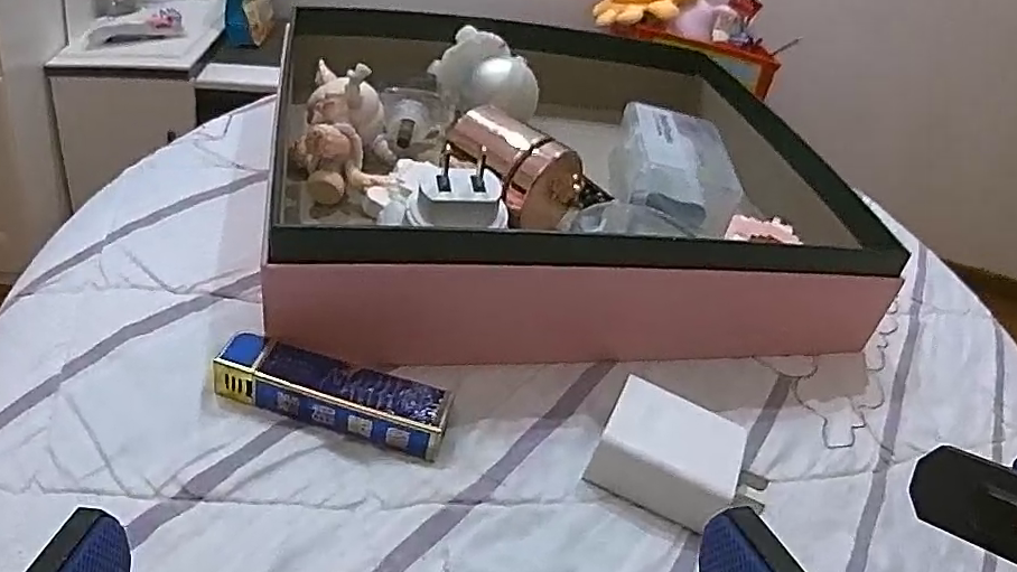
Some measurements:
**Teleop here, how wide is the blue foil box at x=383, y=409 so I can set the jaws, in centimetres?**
2.2 cm wide.

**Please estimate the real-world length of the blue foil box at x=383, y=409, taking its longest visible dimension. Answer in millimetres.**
close to 79 mm

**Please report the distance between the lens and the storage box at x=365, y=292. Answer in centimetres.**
It's about 22.9 cm away.

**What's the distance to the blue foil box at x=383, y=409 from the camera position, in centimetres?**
It's about 21.8 cm away.

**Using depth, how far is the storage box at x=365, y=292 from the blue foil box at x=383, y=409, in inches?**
I get 1.5 in.

